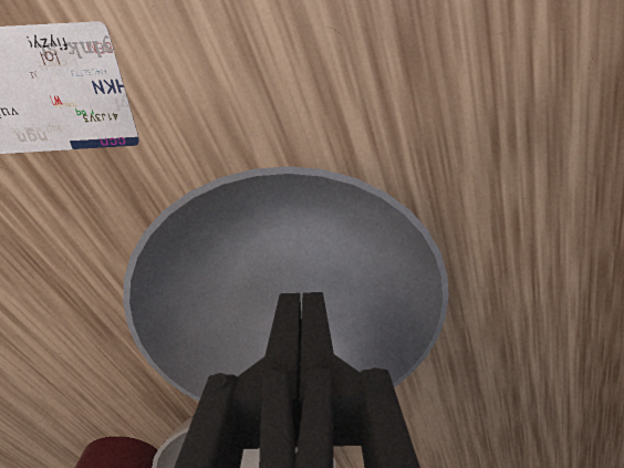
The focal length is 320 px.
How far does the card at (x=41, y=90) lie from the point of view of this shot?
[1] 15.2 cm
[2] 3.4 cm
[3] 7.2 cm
1
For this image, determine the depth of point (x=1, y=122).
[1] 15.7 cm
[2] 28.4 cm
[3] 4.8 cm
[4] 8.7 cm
1
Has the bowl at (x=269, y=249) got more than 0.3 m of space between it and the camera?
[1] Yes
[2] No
2
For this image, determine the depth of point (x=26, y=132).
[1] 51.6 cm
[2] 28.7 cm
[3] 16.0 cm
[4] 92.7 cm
3
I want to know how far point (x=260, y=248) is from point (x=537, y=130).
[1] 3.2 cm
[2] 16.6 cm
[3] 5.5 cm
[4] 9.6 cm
2
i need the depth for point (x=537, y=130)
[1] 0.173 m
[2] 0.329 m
1
